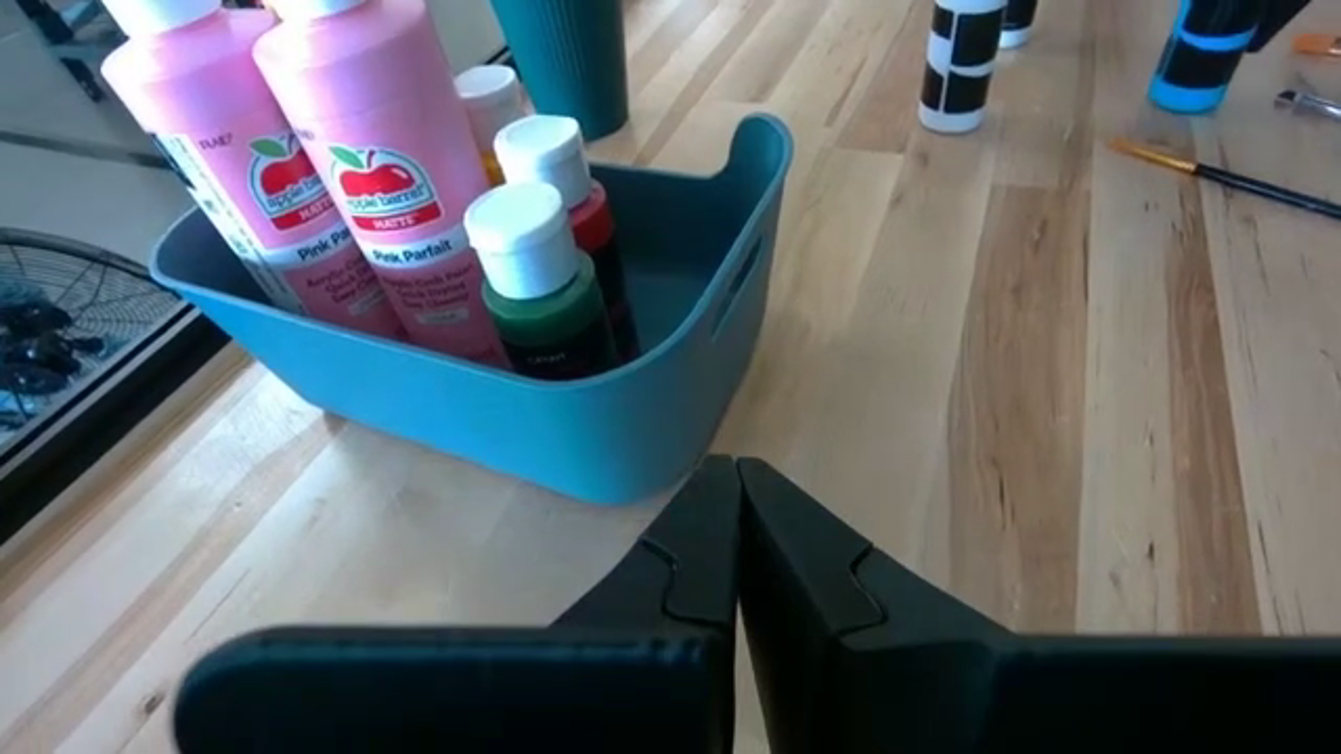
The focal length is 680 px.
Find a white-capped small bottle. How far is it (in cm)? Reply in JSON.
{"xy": [541, 292], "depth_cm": 18.4}
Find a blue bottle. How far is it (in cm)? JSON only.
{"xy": [1212, 34], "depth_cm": 32.4}
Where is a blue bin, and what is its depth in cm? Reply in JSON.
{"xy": [602, 438], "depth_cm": 18.9}
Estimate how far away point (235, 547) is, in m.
0.243
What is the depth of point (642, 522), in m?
0.228
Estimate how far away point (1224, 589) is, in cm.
18.8
